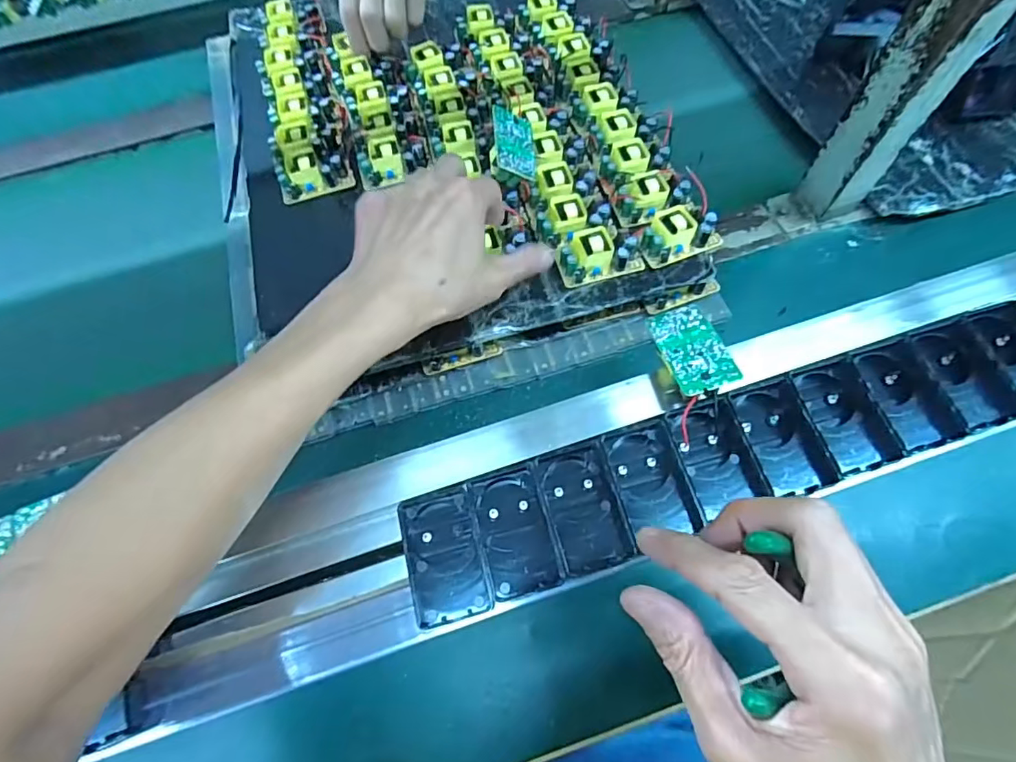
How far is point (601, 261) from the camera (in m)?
0.387
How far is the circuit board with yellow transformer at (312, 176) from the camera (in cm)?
45.0
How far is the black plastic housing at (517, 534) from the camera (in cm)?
31.2
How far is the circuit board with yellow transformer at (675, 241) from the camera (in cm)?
40.0
